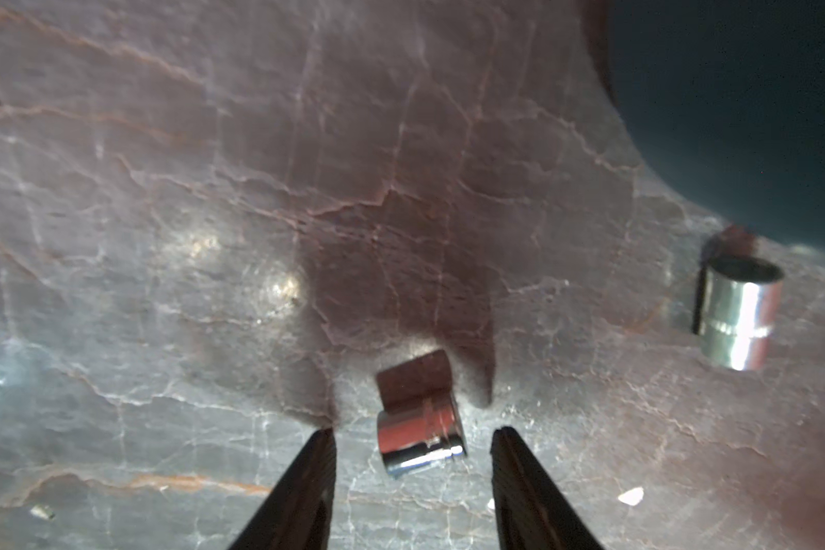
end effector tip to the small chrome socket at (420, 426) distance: 0.8 centimetres.
